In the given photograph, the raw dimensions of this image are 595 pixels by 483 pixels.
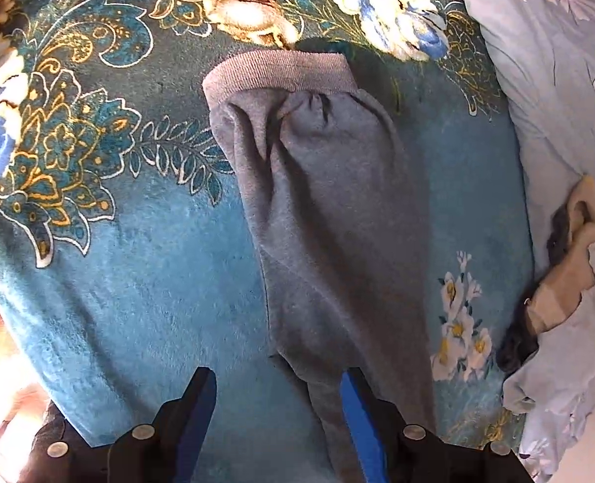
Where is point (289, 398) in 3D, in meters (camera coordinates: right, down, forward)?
(-0.007, 0.157, 0.277)

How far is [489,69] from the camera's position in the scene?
13.71 inches

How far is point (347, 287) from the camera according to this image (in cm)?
26.9

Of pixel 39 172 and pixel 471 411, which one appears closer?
pixel 39 172

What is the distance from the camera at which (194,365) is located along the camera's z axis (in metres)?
0.245

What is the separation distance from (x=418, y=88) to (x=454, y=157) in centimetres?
9.3

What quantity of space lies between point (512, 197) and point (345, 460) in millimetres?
435

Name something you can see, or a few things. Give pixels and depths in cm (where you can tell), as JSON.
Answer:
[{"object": "grey garment", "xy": [335, 242], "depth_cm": 26.5}, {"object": "pale blue floral quilt", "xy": [567, 94]}]

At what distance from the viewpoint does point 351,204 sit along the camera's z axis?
10.55 inches

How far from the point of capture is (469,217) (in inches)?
13.61

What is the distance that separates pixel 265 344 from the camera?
0.268 meters

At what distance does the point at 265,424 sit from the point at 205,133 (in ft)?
0.941

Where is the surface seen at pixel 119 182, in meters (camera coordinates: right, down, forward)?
(-0.146, -0.055, 0.221)

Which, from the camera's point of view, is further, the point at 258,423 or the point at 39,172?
the point at 258,423

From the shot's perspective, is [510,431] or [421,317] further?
[510,431]

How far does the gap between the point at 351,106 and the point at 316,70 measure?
0.043 meters

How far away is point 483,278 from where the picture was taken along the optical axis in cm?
36.4

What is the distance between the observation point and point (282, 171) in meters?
0.234
